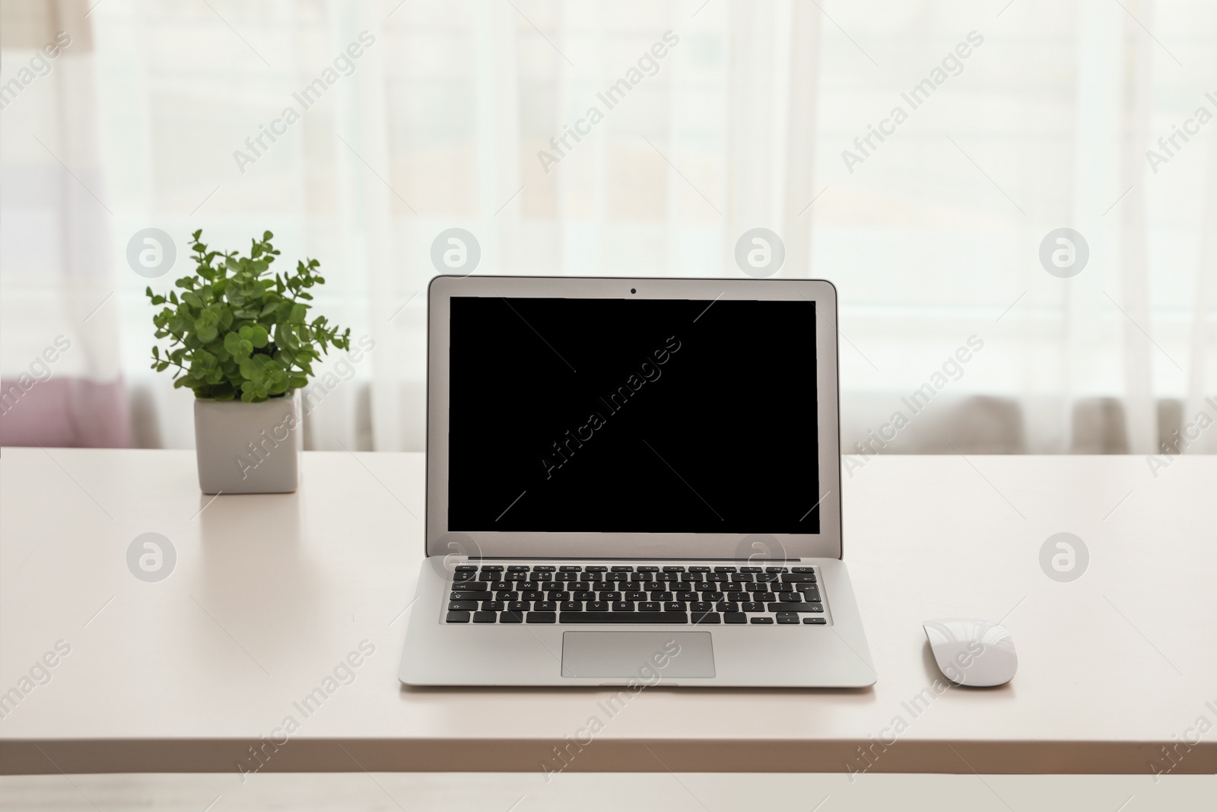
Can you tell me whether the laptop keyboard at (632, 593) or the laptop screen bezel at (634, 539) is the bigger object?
The laptop screen bezel, in real size.
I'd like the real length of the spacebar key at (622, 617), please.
It's about 94 mm long.
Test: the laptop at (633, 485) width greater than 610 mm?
No.
